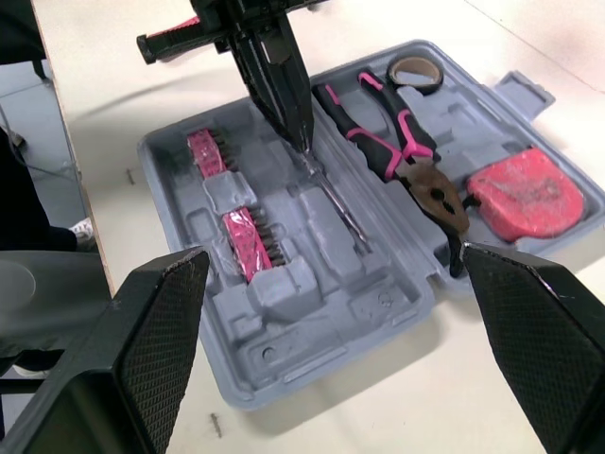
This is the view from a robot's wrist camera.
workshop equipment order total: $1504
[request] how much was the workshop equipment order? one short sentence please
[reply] the order came to $1504.
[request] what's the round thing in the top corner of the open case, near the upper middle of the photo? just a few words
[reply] a roll of dark tape
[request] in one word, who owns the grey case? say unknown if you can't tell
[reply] unknown
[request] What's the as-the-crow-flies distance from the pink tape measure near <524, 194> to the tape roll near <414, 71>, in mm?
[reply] 138 millimeters
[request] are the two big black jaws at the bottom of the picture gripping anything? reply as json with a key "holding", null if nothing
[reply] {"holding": null}
